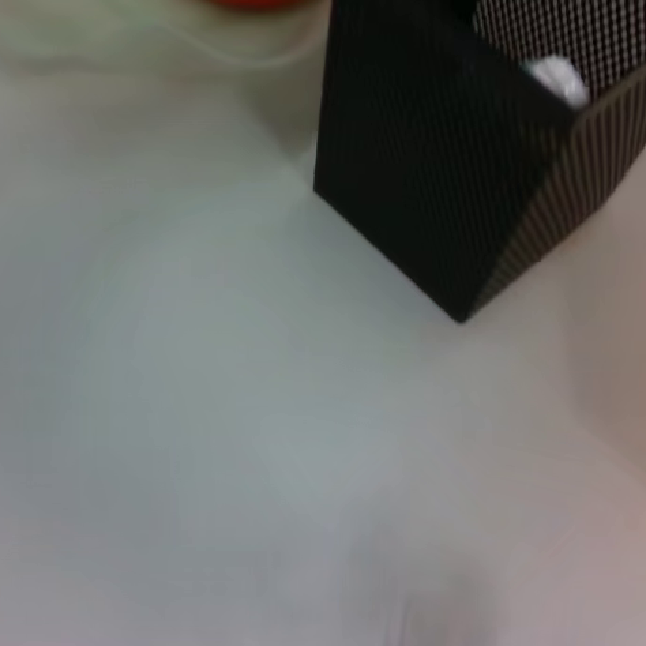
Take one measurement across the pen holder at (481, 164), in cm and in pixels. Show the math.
Physical size ≈ 9.5 cm
Opposite edges: (316, 161), (634, 161)
Size in the image = 634 - 316 = 318 px
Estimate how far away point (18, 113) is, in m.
0.307
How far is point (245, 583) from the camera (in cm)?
23.5
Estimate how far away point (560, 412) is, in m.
0.253
